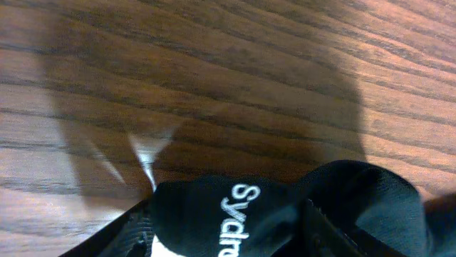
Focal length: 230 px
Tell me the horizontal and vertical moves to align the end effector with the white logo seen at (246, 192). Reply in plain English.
Roughly 0.7 cm right and 1.5 cm up.

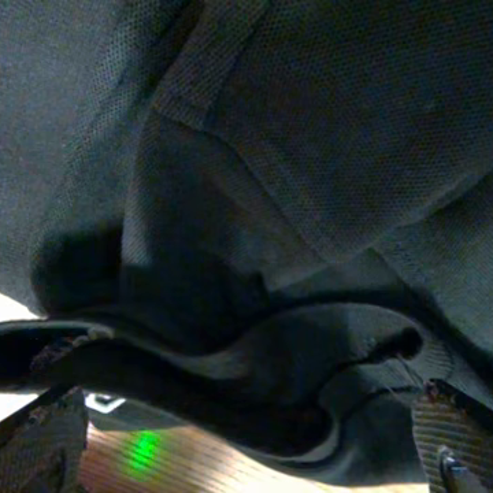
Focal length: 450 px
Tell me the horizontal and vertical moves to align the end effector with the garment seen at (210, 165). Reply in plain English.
Roughly 0.9 cm left and 4.4 cm up.

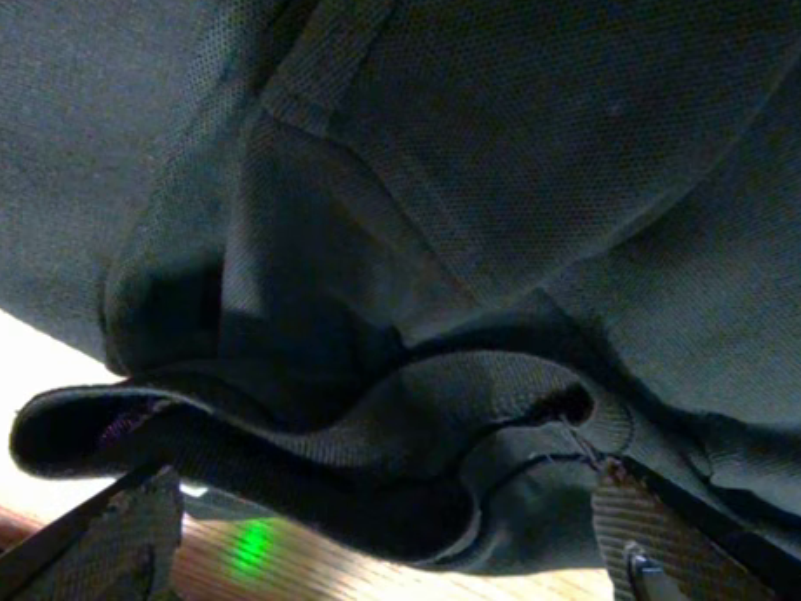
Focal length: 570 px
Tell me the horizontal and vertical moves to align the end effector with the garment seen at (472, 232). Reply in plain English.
Roughly 1.6 cm right and 3.7 cm up.

